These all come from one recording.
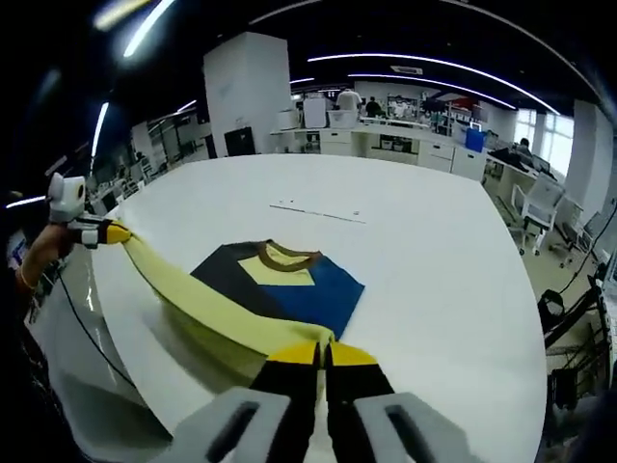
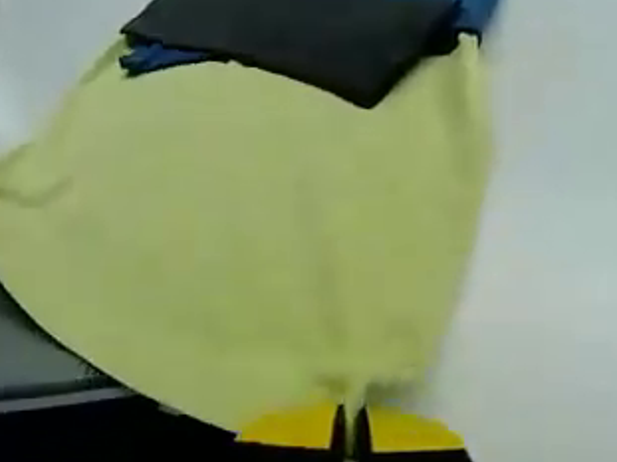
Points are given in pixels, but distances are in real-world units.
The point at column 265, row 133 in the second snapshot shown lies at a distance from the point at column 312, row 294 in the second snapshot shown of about 94 mm.
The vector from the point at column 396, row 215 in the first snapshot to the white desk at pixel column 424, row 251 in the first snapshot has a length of 150 mm.
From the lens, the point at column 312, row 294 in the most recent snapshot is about 146 mm away.
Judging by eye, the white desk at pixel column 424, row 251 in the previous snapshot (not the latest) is 392 mm from the camera.
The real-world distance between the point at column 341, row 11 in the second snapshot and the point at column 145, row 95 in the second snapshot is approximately 150 mm.
